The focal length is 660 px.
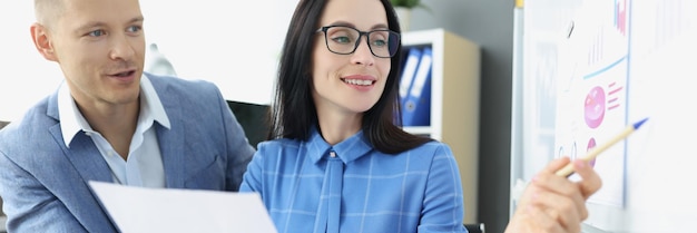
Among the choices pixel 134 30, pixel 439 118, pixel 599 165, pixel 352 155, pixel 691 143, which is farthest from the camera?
pixel 439 118

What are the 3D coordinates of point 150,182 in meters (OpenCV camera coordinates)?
(-0.44, 0.15, 1.47)

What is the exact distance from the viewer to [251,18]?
10.0ft

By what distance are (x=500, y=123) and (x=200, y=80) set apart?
152 centimetres

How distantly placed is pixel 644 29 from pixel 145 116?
1110 millimetres

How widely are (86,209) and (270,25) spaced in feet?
6.31

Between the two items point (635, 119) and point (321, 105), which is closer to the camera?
point (635, 119)

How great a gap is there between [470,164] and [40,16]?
1.83 metres

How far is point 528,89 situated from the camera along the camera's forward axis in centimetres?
174

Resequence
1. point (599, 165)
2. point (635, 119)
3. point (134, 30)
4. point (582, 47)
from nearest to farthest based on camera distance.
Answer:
1. point (635, 119)
2. point (599, 165)
3. point (582, 47)
4. point (134, 30)

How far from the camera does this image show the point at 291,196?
120 cm

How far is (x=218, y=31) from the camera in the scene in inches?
113

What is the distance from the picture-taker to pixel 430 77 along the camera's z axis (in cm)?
266

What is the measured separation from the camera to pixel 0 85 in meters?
2.10

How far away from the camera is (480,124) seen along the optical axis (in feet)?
9.33

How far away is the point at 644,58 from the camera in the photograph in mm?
653

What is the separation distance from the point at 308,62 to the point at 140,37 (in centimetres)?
44

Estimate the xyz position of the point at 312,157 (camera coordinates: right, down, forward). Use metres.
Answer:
(-0.07, 0.08, 1.22)

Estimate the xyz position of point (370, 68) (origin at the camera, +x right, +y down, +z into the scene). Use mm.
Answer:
(36, -80, 1101)

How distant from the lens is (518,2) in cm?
198

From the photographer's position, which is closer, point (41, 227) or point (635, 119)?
point (635, 119)

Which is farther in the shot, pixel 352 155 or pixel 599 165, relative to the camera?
pixel 352 155

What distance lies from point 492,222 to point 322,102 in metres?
1.80
